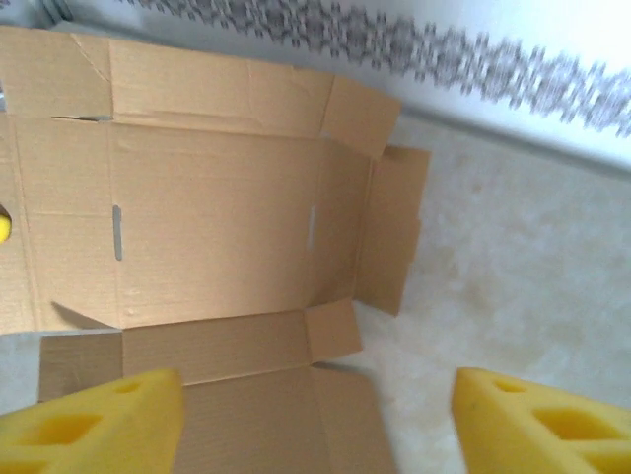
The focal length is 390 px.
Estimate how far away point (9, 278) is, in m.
0.25
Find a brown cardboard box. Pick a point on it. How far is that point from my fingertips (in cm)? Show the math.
Where the fingertips would meet: pixel (318, 388), depth: about 9.3 cm
Brown cardboard box: pixel (204, 204), depth: about 28.1 cm
Ahead = object depth - fingertip depth = 28.1 - 9.3 = 18.8 cm
Right of the fingertips: about -8.1 cm
Down from the fingertips: about -6.2 cm
Distance = sqrt(ahead^2 + right^2 + down^2) = sqrt(18.8^2 + (-8.1)^2 + (-6.2)^2) = 21.4 cm
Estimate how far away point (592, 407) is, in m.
0.07
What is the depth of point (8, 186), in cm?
23.6
